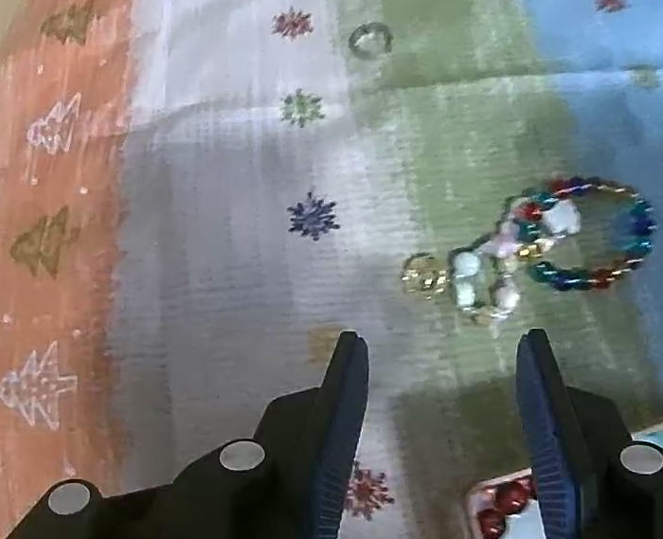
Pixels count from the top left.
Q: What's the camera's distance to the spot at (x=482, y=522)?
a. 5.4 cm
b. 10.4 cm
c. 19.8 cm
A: c.
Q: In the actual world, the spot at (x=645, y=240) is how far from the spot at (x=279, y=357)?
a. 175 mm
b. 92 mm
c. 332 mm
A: a.
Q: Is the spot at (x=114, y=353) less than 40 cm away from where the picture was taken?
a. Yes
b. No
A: a.
